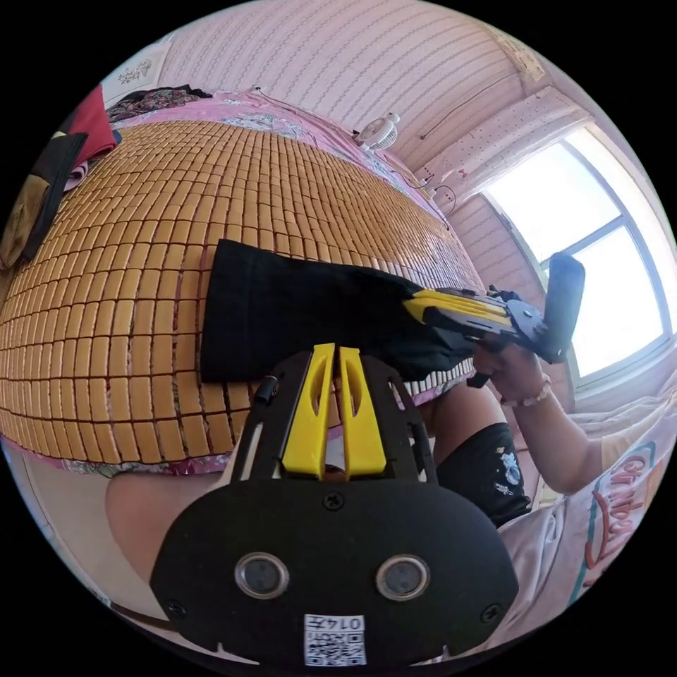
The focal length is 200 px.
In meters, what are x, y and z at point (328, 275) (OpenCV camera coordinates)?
(-0.016, -0.095, 0.265)

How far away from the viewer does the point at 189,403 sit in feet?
0.480

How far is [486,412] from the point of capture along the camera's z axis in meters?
0.350

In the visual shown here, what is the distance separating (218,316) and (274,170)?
399 mm

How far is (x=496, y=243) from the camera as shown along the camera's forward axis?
1227 millimetres

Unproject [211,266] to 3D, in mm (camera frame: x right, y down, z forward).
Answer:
(-156, -94, 199)

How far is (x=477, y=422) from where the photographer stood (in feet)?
1.127

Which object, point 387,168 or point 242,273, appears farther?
point 387,168

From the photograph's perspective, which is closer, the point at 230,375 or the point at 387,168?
the point at 230,375

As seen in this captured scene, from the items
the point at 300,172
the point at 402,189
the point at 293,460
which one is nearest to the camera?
the point at 293,460

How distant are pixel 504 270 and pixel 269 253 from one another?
5.907 ft

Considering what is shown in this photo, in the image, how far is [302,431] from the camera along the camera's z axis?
70 mm

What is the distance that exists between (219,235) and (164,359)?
0.173 m

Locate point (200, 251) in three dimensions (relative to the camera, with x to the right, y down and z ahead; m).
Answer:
(-0.174, -0.115, 0.194)

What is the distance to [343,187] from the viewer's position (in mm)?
453

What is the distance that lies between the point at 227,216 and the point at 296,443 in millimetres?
315

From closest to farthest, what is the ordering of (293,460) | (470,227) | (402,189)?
(293,460) → (402,189) → (470,227)

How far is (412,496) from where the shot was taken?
45mm

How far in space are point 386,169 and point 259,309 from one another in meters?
1.180

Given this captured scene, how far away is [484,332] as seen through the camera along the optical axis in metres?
0.162

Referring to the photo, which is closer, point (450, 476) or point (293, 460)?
point (293, 460)

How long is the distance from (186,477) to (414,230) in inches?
33.14

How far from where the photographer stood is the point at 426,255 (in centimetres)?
57.2
